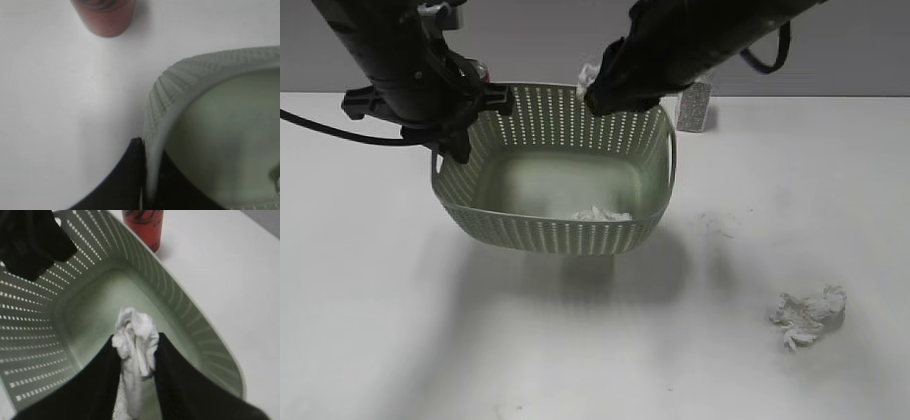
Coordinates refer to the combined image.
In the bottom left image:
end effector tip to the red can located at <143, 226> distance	21.4 centimetres.
